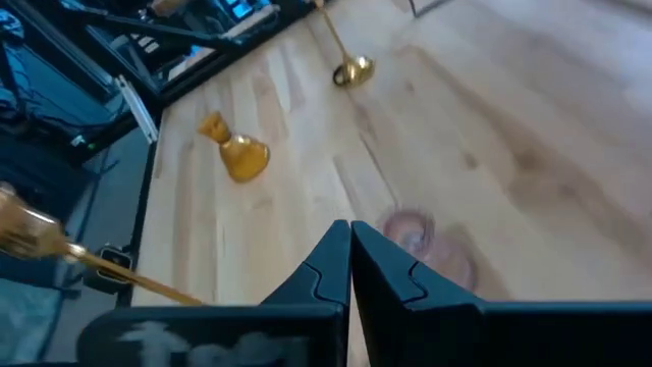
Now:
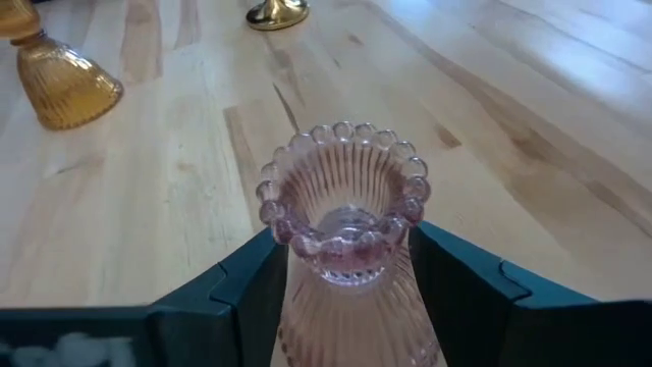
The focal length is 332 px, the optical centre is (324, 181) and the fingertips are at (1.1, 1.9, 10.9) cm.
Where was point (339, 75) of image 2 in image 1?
[401, 121]
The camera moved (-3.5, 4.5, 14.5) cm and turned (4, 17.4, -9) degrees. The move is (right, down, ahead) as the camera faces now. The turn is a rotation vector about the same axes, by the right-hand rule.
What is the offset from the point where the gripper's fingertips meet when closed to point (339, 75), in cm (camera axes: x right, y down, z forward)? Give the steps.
Match in image 1: (401, 121)
Lens distortion: small
Corrected for the turn = (401, 121) rotated by (-4, -17.4, 9) degrees = (305, 151)
Shift in y = 151 − 75 = 76 px
Pixels from centre = 151 − 181 = -30 px
Depth = (focal length × move down − pixels from centre × move ahead) ÷ shift = (332 × 4.5 − (-30) × 14.5) ÷ 76 = (1494 − (-435)) ÷ 76 = 1929 ÷ 76 = 25.4 cm
Right of the camera = (x − centre x) × depth ÷ focal length = (339 − 324) × 25.4 ÷ 332 = 1.1 cm
Down from the camera = (y − centre y) × depth ÷ focal length = (75 − 181) × 25.4 ÷ 332 = -8.1 cm
From the fingertips = (right, down, depth) − fingertips = (1.1, -8.1, 25.4) − (1.1, 1.9, 10.9) = (0.0, -10.0, 14.5) cm
Would the fingertips close on that exact spot? no
